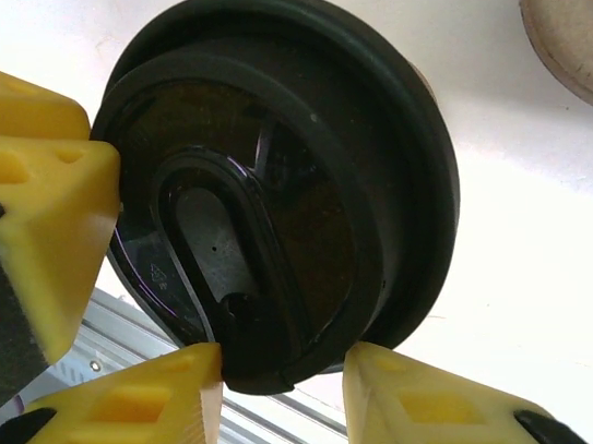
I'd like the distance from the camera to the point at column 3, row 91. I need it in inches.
About 3.4 inches from the camera.
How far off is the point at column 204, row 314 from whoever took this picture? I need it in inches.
3.7 inches or so.
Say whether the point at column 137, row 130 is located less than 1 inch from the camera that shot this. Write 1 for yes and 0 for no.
0
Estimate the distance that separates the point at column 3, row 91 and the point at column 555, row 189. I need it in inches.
About 6.5 inches.
